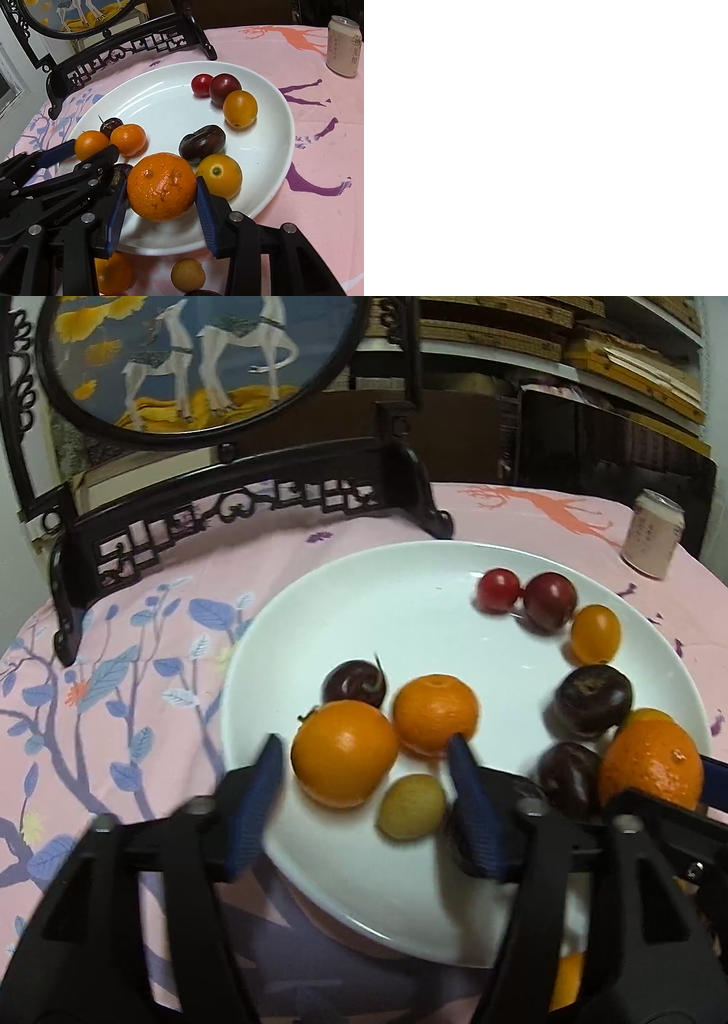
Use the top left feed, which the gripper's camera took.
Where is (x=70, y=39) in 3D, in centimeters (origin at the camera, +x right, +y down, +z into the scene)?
(-23.2, -22.9, 29.0)

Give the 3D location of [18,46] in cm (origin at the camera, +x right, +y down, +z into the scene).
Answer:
(-105.8, -64.9, 72.1)

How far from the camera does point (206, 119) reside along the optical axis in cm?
21.4

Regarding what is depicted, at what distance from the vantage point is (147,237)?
13.5 cm

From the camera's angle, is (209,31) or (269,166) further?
(209,31)

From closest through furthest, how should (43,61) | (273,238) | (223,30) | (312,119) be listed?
(273,238) → (312,119) → (43,61) → (223,30)

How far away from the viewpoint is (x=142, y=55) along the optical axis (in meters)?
0.410

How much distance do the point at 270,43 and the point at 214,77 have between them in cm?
22.3

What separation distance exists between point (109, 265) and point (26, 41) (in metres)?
0.477

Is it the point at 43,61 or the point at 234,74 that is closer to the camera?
the point at 234,74

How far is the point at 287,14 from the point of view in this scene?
0.666 meters

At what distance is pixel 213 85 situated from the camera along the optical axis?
199mm

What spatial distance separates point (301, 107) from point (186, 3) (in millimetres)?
297

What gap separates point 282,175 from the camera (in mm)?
114

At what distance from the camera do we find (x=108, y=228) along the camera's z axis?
71 millimetres

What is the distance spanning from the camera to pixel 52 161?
163 mm

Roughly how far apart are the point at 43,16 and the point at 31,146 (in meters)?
0.294

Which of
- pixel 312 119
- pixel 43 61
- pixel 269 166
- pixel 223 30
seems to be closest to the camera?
pixel 269 166

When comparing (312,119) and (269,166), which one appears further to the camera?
(312,119)

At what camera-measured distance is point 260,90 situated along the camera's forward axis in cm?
19.1

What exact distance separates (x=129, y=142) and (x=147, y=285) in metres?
0.137

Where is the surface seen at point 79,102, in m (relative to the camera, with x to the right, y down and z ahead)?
(-0.221, -0.096, 0.349)

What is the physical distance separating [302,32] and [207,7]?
2.277 ft
